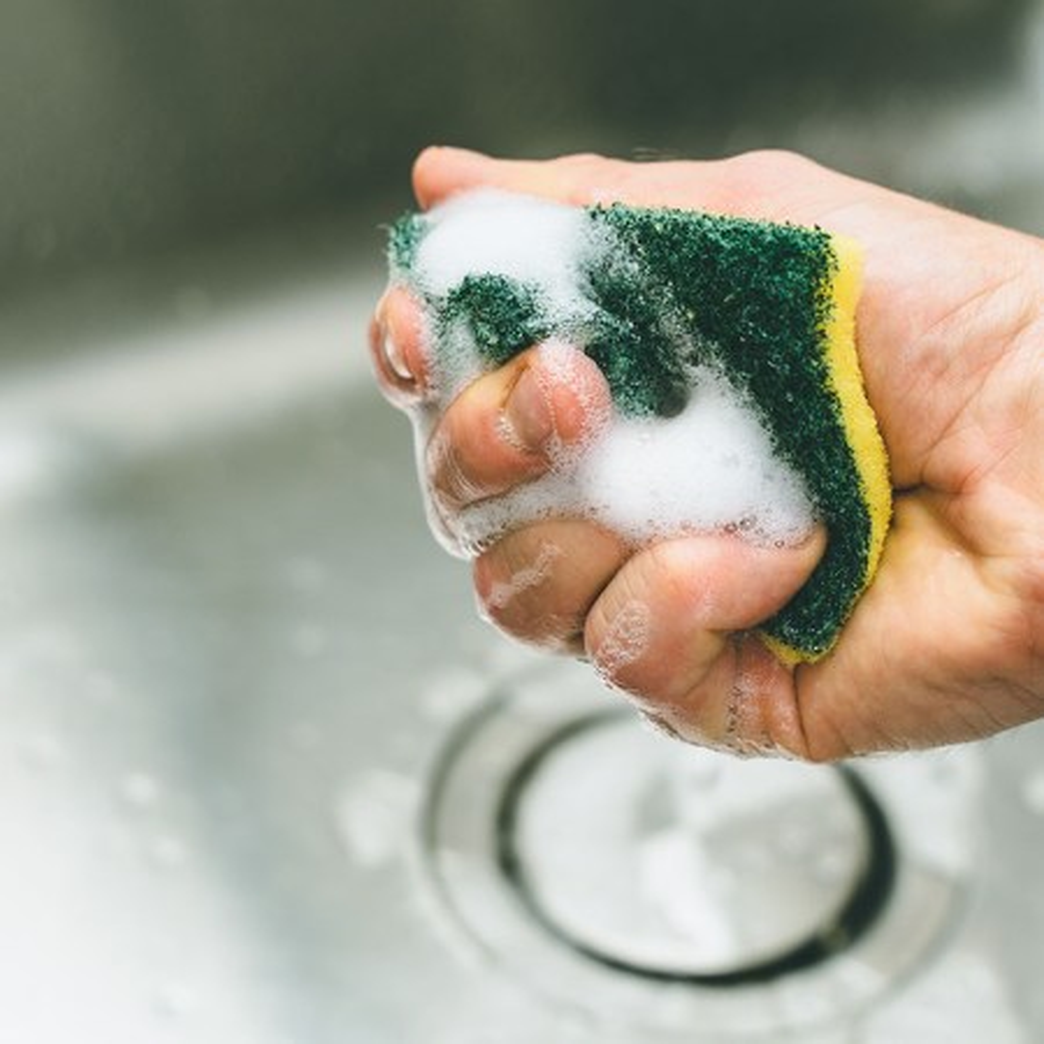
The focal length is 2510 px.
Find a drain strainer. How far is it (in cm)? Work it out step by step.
Pixel: (687, 864)
Opposite edges: (423, 822), (952, 905)
Size in pixels = √((952 - 423)² + (905 - 822)²) = 535 px
Physical size ≈ 11.2 cm
Distance = focal length × physical size / size in pixels = 2510 × 11.2 / 535 = 52.5 cm
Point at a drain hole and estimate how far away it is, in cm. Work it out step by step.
Pixel: (692, 857)
Opposite edges: (497, 820), (892, 889)
Size in pixels = √((892 - 497)² + (889 - 820)²) = 401 px
Physical size ≈ 8.4 cm
Distance = focal length × physical size / size in pixels = 2510 × 8.4 / 401 = 52.6 cm
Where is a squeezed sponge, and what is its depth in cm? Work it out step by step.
Pixel: (687, 339)
Opposite edges: (451, 205), (887, 479)
Size in pixels = √((887 - 451)² + (479 - 205)²) = 515 px
Physical size ≈ 8.7 cm
Distance = focal length × physical size / size in pixels = 2510 × 8.7 / 515 = 42.4 cm
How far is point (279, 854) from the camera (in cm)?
52.5
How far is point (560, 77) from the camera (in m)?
0.639
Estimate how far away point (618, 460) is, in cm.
43.5
